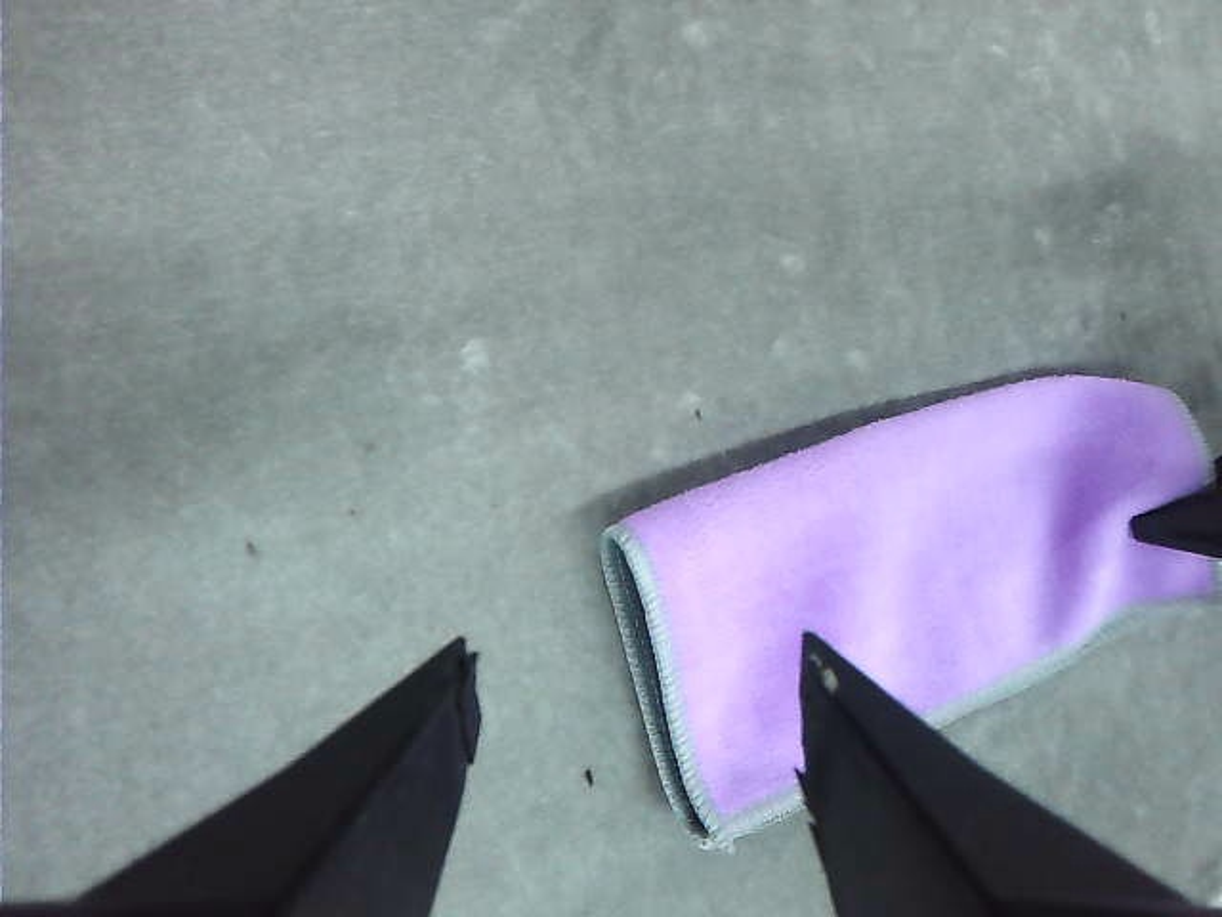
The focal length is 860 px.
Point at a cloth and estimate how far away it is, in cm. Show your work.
Location: (948, 539)
Edge pixels: (859, 428), (971, 708)
Size in the image = √((971 − 859)² + (708 − 428)²) = 302 px
Real size ≈ 11.6 cm
Distance from the camera = focal length × real size / size in the image = 860 × 11.6 / 302 = 33.0 cm
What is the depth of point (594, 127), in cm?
30.1
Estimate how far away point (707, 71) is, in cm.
32.0
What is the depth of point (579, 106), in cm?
29.9
